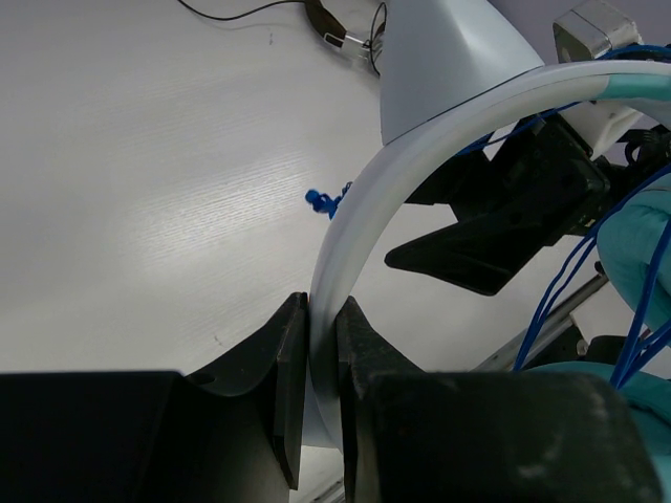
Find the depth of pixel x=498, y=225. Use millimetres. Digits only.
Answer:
244
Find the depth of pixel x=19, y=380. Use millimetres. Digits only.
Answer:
34
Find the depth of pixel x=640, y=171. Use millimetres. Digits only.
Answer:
257
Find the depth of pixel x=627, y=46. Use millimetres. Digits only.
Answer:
207
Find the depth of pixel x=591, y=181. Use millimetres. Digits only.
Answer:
213
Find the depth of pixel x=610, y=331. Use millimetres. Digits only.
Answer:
679
